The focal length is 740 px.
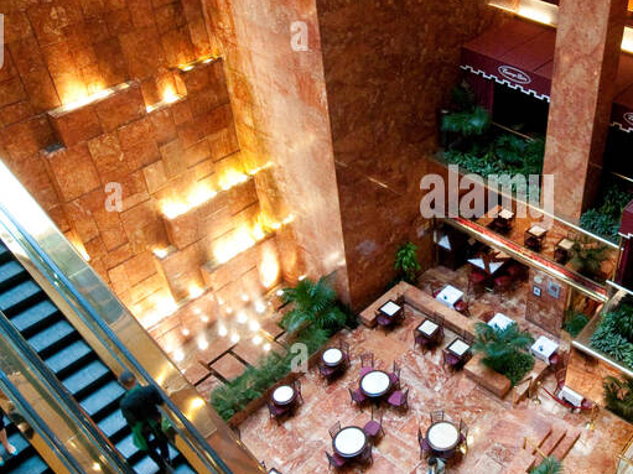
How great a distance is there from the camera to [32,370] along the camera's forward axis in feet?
23.7

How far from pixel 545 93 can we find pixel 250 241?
5734 millimetres

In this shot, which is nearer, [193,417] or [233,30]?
[193,417]

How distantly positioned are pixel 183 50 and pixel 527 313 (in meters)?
6.70

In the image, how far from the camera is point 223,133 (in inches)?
504

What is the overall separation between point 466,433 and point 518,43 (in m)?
6.18

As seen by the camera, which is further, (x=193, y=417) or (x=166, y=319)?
(x=166, y=319)

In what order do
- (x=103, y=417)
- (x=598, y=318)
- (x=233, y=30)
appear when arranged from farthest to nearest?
1. (x=233, y=30)
2. (x=598, y=318)
3. (x=103, y=417)

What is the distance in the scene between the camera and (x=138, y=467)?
7513mm

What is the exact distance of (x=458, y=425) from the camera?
10399 millimetres

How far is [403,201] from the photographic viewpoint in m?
12.6

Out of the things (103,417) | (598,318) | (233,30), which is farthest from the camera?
(233,30)

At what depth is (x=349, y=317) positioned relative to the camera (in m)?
12.7

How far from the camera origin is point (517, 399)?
419 inches

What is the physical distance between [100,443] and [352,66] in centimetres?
610

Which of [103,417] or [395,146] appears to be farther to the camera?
[395,146]

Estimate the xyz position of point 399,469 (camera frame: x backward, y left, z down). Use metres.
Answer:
(-10.18, -1.19, 3.22)

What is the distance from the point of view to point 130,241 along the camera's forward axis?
40.5 ft

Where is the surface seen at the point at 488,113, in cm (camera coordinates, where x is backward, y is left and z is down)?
(-1160, -278, -198)

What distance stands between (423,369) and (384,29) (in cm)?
514

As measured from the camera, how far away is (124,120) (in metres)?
11.7

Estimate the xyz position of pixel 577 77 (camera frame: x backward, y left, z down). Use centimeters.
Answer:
(-931, -344, -211)

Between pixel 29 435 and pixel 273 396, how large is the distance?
480cm
